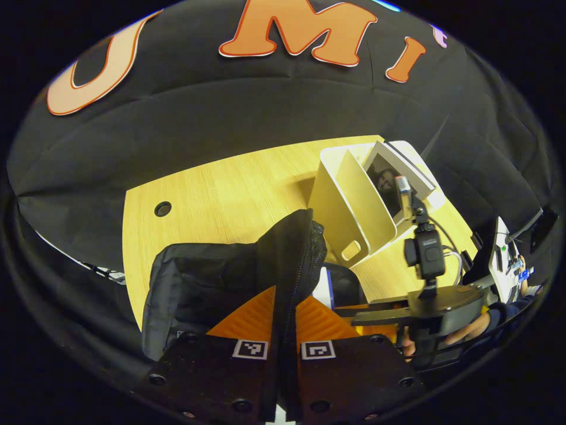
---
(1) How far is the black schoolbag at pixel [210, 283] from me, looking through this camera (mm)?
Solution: around 291 millimetres
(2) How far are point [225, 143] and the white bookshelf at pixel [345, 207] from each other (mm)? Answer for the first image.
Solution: around 401 millimetres
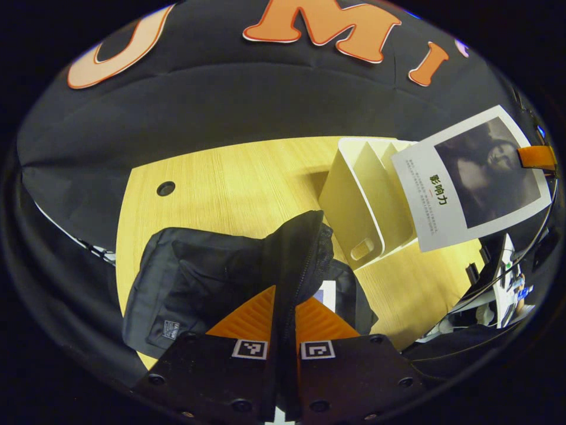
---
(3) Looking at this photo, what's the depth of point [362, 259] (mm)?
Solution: around 325 millimetres
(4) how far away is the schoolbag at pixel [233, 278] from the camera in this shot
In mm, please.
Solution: around 275 millimetres
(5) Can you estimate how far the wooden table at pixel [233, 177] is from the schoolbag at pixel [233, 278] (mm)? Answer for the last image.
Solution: around 308 millimetres
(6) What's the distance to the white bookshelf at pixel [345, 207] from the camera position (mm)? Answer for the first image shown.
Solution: around 336 millimetres
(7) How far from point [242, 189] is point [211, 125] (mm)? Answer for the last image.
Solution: around 223 millimetres
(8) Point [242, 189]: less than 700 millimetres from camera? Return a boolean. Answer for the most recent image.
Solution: true
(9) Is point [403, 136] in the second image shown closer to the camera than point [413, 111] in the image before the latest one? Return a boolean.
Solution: false
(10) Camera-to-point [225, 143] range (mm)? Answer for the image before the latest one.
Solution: around 509 millimetres
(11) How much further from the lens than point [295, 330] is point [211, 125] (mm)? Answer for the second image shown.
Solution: around 354 millimetres
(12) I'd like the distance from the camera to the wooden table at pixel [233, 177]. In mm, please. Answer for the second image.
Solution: around 481 millimetres
